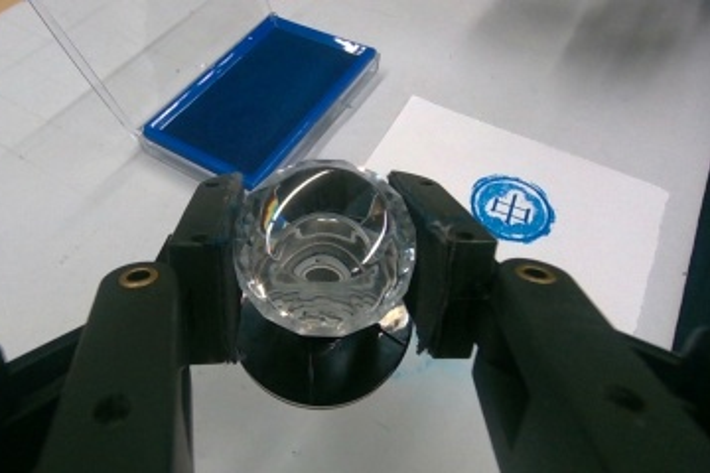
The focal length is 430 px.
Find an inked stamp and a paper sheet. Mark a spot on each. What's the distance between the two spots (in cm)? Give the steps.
Inked stamp: at (513, 211), depth: about 22.2 cm
Paper sheet: at (570, 213), depth: about 22.0 cm
Gap in the image plane: about 2.9 cm
Depth gap = 22.2 - 22.0 = 0.2 cm
Straight-line distance = sqrt(gap in the image plane^2 + depth gap^2) = sqrt(2.9^2 + 0.2^2) = 2.9 cm
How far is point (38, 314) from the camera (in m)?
0.21
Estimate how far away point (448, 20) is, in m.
0.31
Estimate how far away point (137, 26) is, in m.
0.33
